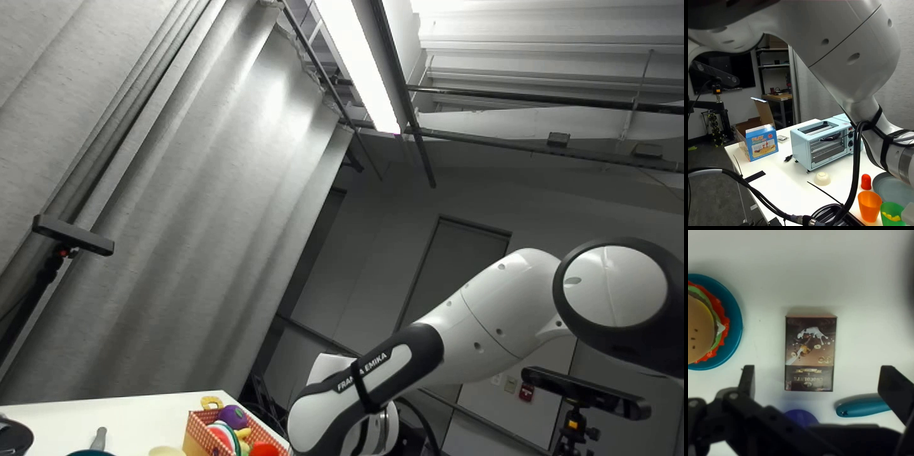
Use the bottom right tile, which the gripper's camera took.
The estimated depth of the teal handle at pixel (861, 408) from the camera is 24.9 cm.
The actual distance between the teal handle at pixel (861, 408) and the spot at pixel (714, 294) is close to 18.9 cm.
The z-distance from the camera to the spot at pixel (800, 331) is 22.1 cm.
